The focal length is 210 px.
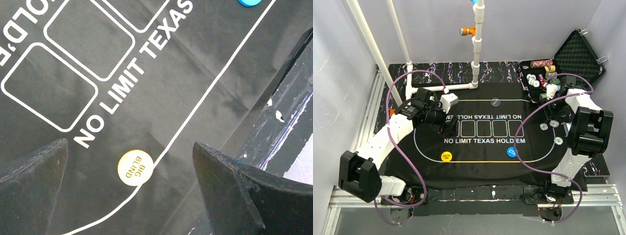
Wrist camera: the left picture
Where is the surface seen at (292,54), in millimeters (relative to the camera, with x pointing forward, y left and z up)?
(375, -224, 104)

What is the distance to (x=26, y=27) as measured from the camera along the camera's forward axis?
22.1cm

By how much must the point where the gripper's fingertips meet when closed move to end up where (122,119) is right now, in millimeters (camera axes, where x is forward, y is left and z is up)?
(128, 26, 17)

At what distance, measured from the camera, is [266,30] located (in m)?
0.345

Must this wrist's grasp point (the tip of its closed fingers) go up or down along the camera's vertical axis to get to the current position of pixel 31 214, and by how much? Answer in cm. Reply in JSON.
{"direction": "down", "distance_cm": 2.6}

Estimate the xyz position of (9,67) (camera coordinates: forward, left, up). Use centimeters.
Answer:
(21.9, 16.5, 5.7)

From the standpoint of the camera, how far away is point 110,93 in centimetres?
26.6

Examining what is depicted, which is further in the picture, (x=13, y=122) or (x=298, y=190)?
(x=13, y=122)

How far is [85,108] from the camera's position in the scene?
0.257 m

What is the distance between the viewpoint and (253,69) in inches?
13.60

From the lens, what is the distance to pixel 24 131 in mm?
233

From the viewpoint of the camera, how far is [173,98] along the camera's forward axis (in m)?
0.301

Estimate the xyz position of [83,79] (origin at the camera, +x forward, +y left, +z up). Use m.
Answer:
(0.252, 0.089, 0.047)

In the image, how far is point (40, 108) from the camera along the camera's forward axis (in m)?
0.237

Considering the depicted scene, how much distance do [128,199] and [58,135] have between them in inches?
5.18

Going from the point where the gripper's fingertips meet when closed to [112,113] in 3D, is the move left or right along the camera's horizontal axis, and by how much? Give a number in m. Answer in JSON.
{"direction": "left", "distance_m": 0.038}

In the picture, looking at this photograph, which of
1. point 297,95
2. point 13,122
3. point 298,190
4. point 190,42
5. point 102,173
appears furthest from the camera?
point 297,95

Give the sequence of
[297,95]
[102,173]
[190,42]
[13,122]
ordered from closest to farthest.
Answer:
[13,122] → [102,173] → [190,42] → [297,95]

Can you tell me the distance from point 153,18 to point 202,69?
0.098 metres

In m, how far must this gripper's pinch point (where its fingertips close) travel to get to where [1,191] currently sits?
0.087

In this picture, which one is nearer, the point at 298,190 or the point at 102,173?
the point at 298,190

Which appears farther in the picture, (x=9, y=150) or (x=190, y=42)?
(x=190, y=42)

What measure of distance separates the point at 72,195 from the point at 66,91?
0.135 m

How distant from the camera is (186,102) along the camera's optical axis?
30.9 cm

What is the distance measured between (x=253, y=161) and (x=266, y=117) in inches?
2.99

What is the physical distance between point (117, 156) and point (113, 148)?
0.014m

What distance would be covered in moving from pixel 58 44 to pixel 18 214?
20.8 cm
